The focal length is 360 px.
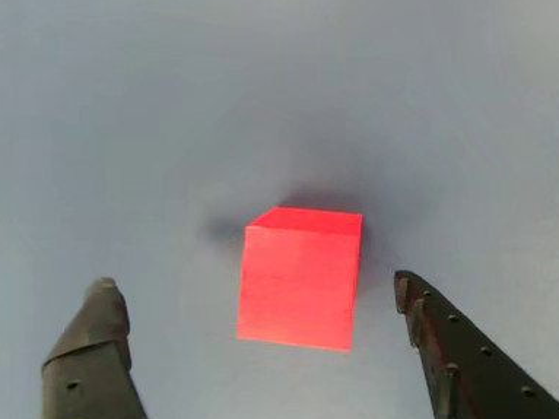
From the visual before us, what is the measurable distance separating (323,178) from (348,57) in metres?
0.054

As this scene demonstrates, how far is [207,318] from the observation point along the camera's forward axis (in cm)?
18.2

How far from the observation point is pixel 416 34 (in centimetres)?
13.8

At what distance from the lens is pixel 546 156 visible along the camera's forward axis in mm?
137

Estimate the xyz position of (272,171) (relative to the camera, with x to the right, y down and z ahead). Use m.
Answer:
(-0.003, -0.017, 0.162)

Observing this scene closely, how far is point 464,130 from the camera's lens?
0.466ft

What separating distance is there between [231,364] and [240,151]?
0.322 feet

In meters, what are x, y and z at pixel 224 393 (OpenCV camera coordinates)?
(-0.024, 0.083, 0.187)

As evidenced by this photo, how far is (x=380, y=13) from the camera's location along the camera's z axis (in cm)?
13.9

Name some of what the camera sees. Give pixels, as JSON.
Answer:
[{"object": "red cube", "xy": [299, 279]}]

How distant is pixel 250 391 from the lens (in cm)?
18.4

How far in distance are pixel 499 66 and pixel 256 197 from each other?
0.121 m

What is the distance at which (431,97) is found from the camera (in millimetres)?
142

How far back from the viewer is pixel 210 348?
0.184m
